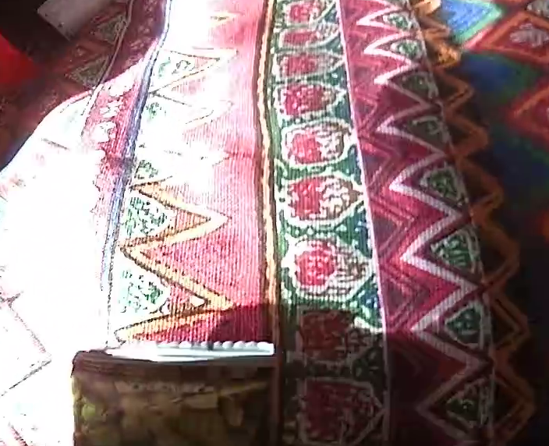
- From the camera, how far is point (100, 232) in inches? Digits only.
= 6.6
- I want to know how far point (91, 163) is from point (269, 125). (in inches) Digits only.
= 3.0
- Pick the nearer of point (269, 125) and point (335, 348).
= point (335, 348)
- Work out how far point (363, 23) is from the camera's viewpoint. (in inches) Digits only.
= 7.2
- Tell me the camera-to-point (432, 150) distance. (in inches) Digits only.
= 5.7
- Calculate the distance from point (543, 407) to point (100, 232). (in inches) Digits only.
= 6.1
